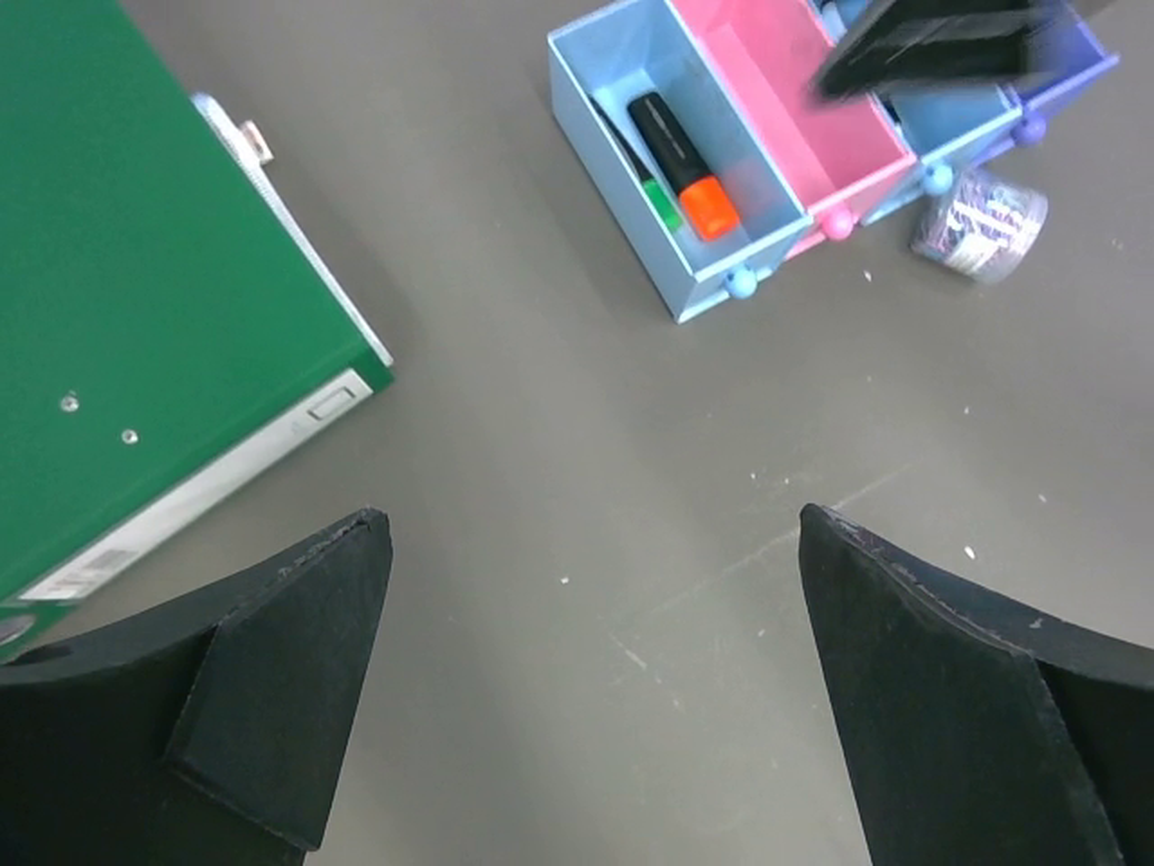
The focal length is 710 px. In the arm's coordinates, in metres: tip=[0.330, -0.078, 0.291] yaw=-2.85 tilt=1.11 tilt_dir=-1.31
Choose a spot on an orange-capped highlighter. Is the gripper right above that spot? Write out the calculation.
Orange-capped highlighter: at (707, 206)
Where the gripper would land: (567, 574)
Offset right in the picture ≈ 0.085 m
Offset up in the picture ≈ 0.223 m
Picture right, in the arm's axes = (cos(yaw), sin(yaw)) = (cos(-2.85), sin(-2.85)) = (-0.958, -0.287)
Picture up, in the arm's axes = (-sin(yaw), cos(yaw)) = (0.287, -0.958)
Move = offset right × picture right + offset up × picture up = 0.085 × (-0.958, -0.287) + 0.223 × (0.287, -0.958) = (-0.017, -0.238) m
Target = tip + move = (0.330, -0.078) + (-0.017, -0.238) = (0.313, -0.316) m
Distance to move = √((-0.017)² + (-0.238)²) = 0.239 m
Lined up (within 0.02 m)? 0.239 ≥ 0.02, so no
